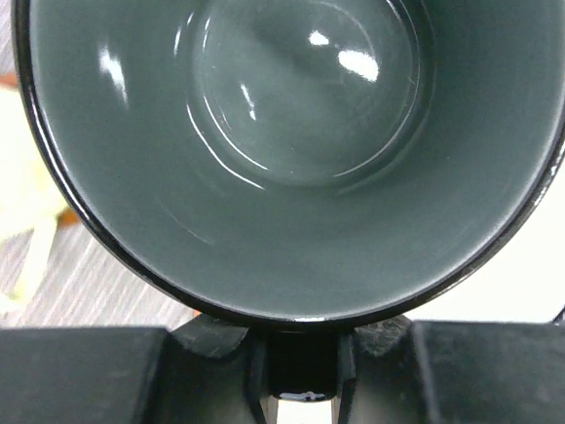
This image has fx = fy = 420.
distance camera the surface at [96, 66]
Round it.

10 cm

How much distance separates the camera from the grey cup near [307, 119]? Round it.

15 cm

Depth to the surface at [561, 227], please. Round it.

29 cm

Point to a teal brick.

no teal brick visible

